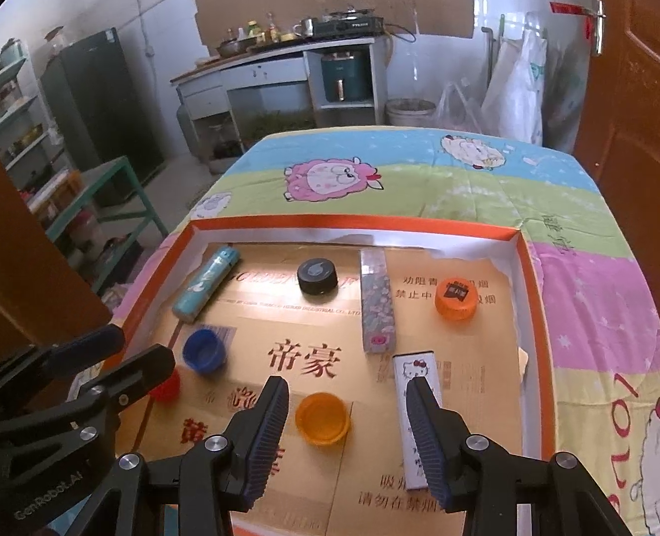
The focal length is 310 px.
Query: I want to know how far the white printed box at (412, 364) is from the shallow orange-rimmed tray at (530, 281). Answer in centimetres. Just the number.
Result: 10.1
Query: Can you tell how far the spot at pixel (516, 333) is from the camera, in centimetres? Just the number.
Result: 17.3
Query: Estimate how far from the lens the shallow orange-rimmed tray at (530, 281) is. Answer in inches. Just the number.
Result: 6.9
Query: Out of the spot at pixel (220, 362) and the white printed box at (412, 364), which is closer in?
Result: white printed box at (412, 364)
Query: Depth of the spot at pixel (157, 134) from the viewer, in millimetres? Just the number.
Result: 2312
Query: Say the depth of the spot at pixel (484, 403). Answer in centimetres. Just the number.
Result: 15.0
